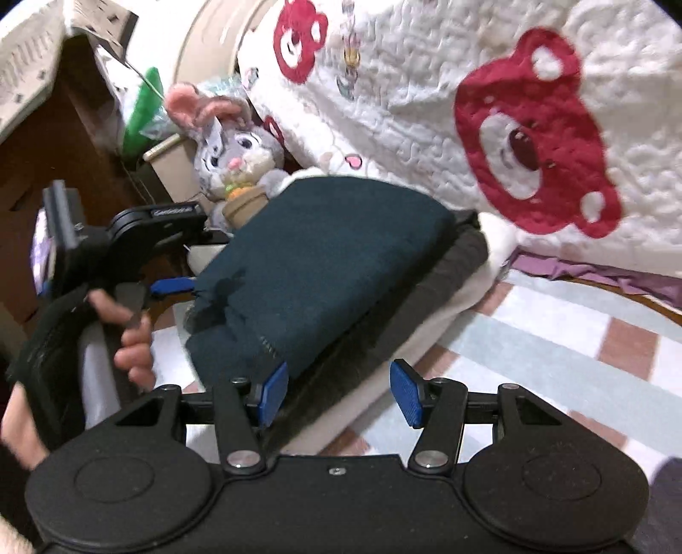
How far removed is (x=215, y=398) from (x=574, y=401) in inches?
11.55

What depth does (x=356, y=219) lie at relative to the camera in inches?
11.90

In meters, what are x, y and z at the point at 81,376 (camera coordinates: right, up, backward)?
(-0.161, -0.050, -0.149)

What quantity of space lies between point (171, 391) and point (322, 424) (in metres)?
0.21

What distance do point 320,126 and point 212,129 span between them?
0.23 meters

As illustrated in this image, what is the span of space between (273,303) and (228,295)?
0.196ft

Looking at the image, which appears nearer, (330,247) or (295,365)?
(295,365)

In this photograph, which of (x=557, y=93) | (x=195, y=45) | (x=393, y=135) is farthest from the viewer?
(x=195, y=45)

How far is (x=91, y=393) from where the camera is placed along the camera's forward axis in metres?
0.14

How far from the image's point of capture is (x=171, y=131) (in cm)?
62.8

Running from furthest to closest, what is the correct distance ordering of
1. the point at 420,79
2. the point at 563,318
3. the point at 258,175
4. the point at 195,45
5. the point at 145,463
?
the point at 195,45, the point at 258,175, the point at 420,79, the point at 563,318, the point at 145,463

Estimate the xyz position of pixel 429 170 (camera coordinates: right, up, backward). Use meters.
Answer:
(0.146, 0.200, -0.460)

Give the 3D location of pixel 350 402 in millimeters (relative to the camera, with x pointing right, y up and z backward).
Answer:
(12, -97, -286)

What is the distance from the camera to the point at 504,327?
12.72 inches

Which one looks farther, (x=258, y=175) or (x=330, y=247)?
(x=258, y=175)

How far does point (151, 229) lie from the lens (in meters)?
0.20

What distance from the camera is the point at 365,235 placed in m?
0.28

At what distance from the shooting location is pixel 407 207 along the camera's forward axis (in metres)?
0.30

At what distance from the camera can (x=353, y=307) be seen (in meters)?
0.25

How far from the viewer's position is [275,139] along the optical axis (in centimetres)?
66.6

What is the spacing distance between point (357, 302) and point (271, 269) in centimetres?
8.8

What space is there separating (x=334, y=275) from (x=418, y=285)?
8.4cm

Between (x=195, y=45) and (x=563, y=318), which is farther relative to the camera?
(x=195, y=45)
